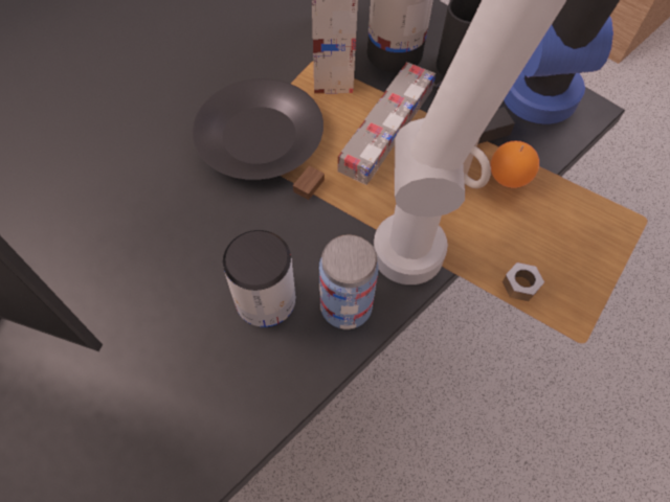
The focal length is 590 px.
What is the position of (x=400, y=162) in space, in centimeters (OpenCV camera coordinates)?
(6.4, -8.7, 58.4)

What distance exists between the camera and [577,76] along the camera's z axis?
0.86 metres

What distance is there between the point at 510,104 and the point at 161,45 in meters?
0.55

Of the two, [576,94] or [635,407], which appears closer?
[576,94]

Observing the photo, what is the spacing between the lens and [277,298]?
64.6cm

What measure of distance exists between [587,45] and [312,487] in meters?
0.95

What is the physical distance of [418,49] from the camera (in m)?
0.89

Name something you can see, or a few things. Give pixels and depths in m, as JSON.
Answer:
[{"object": "block", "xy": [309, 182], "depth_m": 0.791}, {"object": "nut", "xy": [527, 274], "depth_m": 0.732}, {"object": "box", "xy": [385, 123], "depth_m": 0.817}]

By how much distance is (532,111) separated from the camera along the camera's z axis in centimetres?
84.6

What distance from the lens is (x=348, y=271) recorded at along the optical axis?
603 millimetres

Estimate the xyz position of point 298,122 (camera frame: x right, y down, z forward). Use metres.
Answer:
(-0.053, -0.186, 0.854)

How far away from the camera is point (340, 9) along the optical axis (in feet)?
2.50

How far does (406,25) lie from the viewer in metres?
0.84

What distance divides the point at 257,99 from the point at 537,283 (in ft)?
1.55

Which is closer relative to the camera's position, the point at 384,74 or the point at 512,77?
the point at 512,77

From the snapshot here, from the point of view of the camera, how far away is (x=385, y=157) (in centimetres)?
83.0

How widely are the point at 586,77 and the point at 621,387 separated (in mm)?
951
